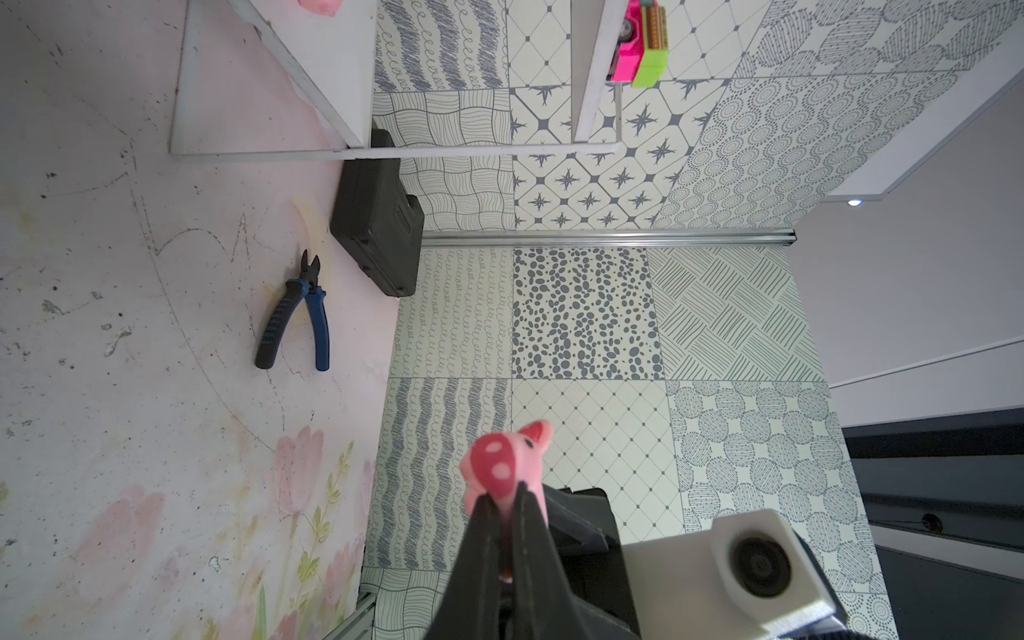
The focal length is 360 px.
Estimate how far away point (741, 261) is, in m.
0.886
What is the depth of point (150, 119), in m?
0.276
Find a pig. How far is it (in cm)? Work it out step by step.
Position in the image: (503, 461)
Edge pixels: (459, 467), (542, 472)
Size in pixels = sqrt((542 - 459)^2 + (472 - 467)^2) = 83 px
Actual size ≈ 2.3 cm
Depth = focal length * actual size / size in pixels = 360 * 2.3 / 83 = 10.0 cm
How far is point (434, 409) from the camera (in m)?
0.816
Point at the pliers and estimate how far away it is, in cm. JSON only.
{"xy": [300, 287], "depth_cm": 43.2}
